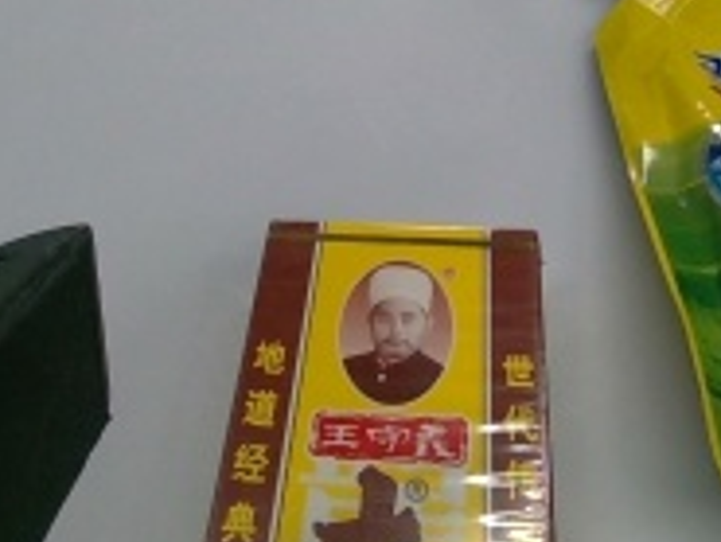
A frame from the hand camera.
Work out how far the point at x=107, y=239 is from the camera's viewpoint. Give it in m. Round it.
The camera is 0.21m from the point at x=107, y=239.
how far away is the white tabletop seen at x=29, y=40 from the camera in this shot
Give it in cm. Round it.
26cm from the camera.
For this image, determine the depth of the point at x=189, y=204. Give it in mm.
220mm, roughly.
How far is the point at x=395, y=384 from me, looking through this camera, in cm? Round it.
16cm or so.
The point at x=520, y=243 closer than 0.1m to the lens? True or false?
false
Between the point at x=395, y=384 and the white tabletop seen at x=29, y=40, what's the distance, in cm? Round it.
Just about 18cm.
